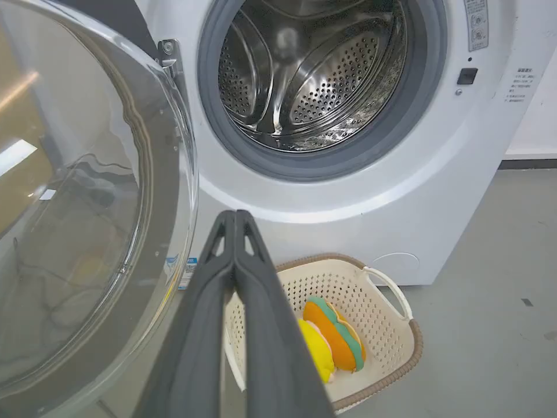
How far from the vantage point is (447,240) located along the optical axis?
1.932 ft

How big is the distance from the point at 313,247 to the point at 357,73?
1.475 ft

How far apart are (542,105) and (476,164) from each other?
30.17 inches

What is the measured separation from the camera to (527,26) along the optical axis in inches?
14.06

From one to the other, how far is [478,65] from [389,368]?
0.471 meters

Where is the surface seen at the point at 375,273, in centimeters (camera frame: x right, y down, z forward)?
(17.1, 11.5, 53.6)

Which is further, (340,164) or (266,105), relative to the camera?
(266,105)

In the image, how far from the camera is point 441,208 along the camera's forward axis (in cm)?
53.4

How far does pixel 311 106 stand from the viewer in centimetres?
76.9

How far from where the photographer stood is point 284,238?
55.3 centimetres

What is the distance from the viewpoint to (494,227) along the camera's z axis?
2.873 ft

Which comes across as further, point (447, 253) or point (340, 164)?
point (447, 253)

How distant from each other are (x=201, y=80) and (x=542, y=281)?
34.84 inches

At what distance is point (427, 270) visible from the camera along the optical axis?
2.121ft

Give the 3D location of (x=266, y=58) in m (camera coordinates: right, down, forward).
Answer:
(-0.031, -0.375, 0.693)

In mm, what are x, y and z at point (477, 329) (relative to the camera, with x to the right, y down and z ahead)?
(410, 249, 630)

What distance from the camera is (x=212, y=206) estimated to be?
0.486 meters

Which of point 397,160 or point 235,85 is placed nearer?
point 397,160

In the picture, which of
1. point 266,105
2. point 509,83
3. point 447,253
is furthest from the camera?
point 266,105

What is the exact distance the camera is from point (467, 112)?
1.451ft

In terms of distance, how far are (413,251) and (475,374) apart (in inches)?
9.71

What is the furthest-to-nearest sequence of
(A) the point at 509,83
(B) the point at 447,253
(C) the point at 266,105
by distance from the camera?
(C) the point at 266,105
(B) the point at 447,253
(A) the point at 509,83

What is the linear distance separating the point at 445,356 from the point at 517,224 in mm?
531
